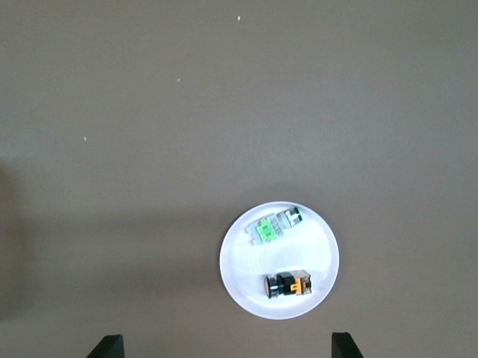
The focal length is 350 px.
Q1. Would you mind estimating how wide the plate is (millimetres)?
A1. 185

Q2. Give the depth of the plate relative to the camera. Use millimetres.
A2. 557

